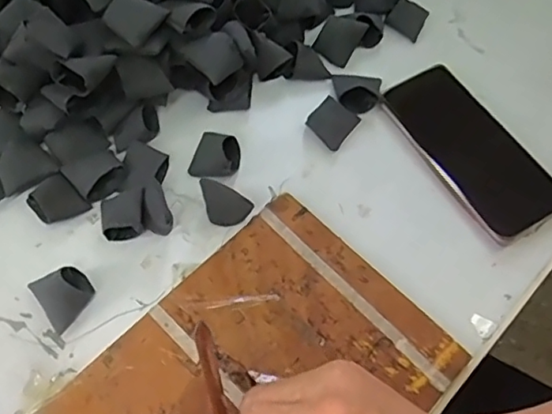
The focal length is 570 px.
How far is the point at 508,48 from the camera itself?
542 millimetres

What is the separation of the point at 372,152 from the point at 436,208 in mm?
69

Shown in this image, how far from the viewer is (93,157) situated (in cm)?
43.7

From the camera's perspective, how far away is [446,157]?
55.2cm

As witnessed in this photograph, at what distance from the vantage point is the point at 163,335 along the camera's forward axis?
384 mm

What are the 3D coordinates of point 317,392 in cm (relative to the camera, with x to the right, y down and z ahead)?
(1.7, 7.7, 23.8)

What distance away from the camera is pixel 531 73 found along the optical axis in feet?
1.793

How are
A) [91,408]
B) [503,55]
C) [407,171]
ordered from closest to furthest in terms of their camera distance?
[91,408] < [407,171] < [503,55]

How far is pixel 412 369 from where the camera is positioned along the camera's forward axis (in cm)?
39.3

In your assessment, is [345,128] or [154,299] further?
[345,128]

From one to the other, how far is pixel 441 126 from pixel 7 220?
15.26 inches

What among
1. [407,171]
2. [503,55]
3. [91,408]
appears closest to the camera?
[91,408]

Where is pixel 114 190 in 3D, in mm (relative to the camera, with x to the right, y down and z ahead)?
(-127, -13, 442)

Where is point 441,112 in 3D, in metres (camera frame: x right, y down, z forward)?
(0.152, -0.087, 0.537)

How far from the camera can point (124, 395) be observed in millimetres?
364

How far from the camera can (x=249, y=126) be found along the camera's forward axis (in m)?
0.480

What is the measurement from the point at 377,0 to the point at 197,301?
331mm

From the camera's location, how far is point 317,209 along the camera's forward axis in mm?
461

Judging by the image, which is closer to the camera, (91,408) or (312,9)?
(91,408)

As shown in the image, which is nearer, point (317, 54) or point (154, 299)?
point (154, 299)

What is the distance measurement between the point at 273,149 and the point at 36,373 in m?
0.245

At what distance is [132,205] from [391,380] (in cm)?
21.6

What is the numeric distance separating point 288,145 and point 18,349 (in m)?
0.257
